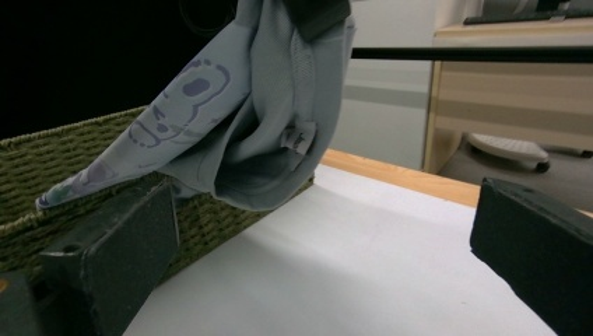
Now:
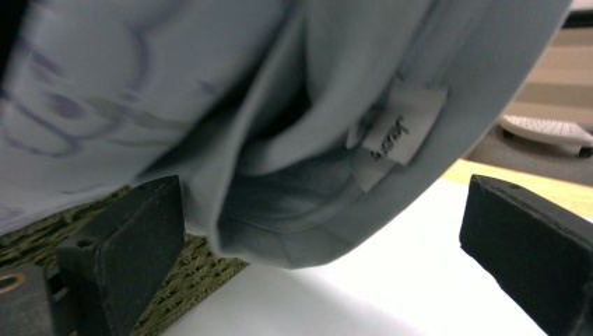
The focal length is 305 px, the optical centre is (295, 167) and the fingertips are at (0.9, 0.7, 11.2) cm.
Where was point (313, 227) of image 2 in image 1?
[266, 191]
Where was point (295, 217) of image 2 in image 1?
[257, 187]
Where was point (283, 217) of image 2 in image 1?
[250, 187]
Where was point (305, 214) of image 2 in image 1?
[262, 185]
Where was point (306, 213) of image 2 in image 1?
[263, 184]
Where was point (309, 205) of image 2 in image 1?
[265, 180]
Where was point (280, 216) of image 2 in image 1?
[249, 186]
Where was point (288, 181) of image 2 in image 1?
[254, 169]
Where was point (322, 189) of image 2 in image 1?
[273, 172]
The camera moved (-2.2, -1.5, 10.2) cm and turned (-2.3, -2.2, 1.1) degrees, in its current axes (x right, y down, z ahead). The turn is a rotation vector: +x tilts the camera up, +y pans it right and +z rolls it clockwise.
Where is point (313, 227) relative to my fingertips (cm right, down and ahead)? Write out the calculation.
Same point in image 1: (266, 191)
Lens distortion: small
With the camera's turn undone = (266, 191) rotated by (2.3, 2.2, -1.1) degrees = (278, 179)
Shift in y = 179 − 227 = -48 px
Pixels from centre = 179 − 167 = 12 px
Depth = (focal length × move down − pixels from centre × move ahead) / shift = (305 × (-1.5) − 12 × 10.2) / (-48) = (-457.5 − 122.4) / (-48) = -579.9 / (-48) = 12.1 cm
Right of the camera = (x − centre x) × depth / focal length = (313 − 295) × 12.1 / 305 = 0.7 cm
Down from the camera = (y − centre y) × depth / focal length = (227 − 167) × 12.1 / 305 = 2.4 cm
From the fingertips = (right, down, depth) − fingertips = (0.7, 2.4, 12.1) − (0.9, 0.7, 11.2) = (-0.2, 1.7, 0.9) cm
Is that point where the fingertips would close? no
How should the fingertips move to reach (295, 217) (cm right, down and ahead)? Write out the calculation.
Same point in image 1: (257, 187)
Lens distortion: small
With the camera's turn undone = (257, 187) rotated by (2.3, 2.2, -1.1) degrees = (269, 175)
Shift in y = 175 − 217 = -42 px
Pixels from centre = 175 − 167 = 8 px
Depth = (focal length × move down − pixels from centre × move ahead) / shift = (305 × (-1.5) − 8 × 10.2) / (-42) = (-457.5 − 81.6) / (-42) = -539.1 / (-42) = 12.8 cm
Right of the camera = (x − centre x) × depth / focal length = (295 − 295) × 12.8 / 305 = 0.0 cm
Down from the camera = (y − centre y) × depth / focal length = (217 − 167) × 12.8 / 305 = 2.1 cm
From the fingertips = (right, down, depth) − fingertips = (0.0, 2.1, 12.8) − (0.9, 0.7, 11.2) = (-0.9, 1.4, 1.6) cm
Is that point where the fingertips would close? no
